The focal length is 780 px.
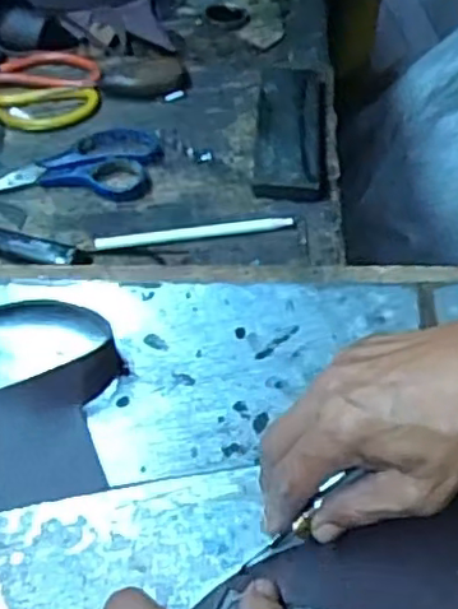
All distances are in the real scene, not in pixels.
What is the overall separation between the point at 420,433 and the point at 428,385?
0.85 inches

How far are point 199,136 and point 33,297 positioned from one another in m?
0.21

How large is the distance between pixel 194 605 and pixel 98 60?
49.8 cm

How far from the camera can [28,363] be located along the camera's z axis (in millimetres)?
475

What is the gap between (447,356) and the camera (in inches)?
13.38

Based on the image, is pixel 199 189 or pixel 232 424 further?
pixel 199 189

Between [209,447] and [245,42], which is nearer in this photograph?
[209,447]

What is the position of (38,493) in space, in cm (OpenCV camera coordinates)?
(-10.4, 10.4, 42.8)

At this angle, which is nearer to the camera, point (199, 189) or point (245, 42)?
point (199, 189)

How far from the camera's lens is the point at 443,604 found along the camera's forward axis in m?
0.38

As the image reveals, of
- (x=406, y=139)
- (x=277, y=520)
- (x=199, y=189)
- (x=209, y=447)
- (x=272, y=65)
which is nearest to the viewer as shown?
(x=277, y=520)

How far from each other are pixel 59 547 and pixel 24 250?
9.15 inches

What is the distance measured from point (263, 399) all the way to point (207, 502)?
70 millimetres

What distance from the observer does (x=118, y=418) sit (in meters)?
0.45

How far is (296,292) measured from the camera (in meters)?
0.49

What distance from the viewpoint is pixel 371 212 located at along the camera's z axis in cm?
118.3

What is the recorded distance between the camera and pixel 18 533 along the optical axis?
1.363 ft

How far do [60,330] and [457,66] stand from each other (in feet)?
2.59

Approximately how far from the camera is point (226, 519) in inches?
16.30

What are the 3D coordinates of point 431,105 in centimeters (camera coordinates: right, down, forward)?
(29.2, -28.7, 111.0)

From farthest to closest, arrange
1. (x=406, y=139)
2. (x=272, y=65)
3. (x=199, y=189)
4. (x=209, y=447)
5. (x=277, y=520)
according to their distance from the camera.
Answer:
1. (x=406, y=139)
2. (x=272, y=65)
3. (x=199, y=189)
4. (x=209, y=447)
5. (x=277, y=520)

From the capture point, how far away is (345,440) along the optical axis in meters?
0.33

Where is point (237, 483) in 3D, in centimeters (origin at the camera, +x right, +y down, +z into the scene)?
(0.5, 9.8, 42.5)
